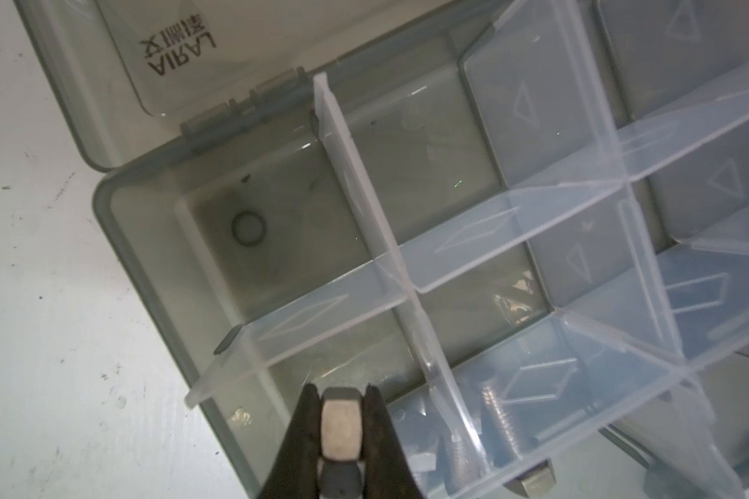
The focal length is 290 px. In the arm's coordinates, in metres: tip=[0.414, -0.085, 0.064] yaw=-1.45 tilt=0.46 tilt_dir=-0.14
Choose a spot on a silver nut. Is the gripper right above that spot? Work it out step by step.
Silver nut: at (536, 482)
Spot straight below the gripper: (343, 402)
Gap right in the picture ~ 0.089 m
Gap up in the picture ~ -0.052 m
Picture right, in the arm's axes = (cos(yaw), sin(yaw)) = (cos(-1.45), sin(-1.45)) = (0.121, -0.993)
Picture up, in the arm's axes = (-sin(yaw), cos(yaw)) = (0.993, 0.121)
Move = gap right * picture right + gap up * picture up = 0.089 * (0.121, -0.993) + (-0.052) * (0.993, 0.121) = (-0.041, -0.095) m
Target = tip + move = (0.414, -0.085) + (-0.041, -0.095) = (0.373, -0.180) m
Length of the move = sqrt((-0.041)**2 + (-0.095)**2) = 0.103 m
Lined up (within 0.02 m)? 0.103 >= 0.02, so no
